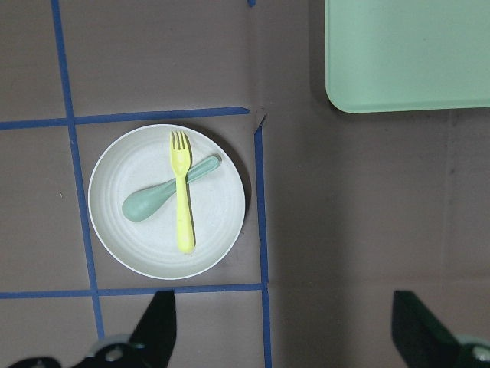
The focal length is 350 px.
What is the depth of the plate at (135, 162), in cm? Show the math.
Physical span ~ 20.2 cm
Edges: (110, 145), (222, 257)
Span in pixels = sqrt((222 - 110)**2 + (257 - 145)**2) = 158 px
Distance = focal length * physical span / span in pixels = 350 * 20.2 / 158 = 44.7 cm
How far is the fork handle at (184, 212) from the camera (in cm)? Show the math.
Physical span ~ 10.4 cm
Edges: (184, 175), (186, 252)
Span in pixels = sqrt((186 - 184)**2 + (252 - 175)**2) = 77 px
Distance = focal length * physical span / span in pixels = 350 * 10.4 / 77 = 47.3 cm
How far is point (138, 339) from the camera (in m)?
0.11
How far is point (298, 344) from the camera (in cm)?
50.3
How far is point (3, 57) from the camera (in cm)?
44.8
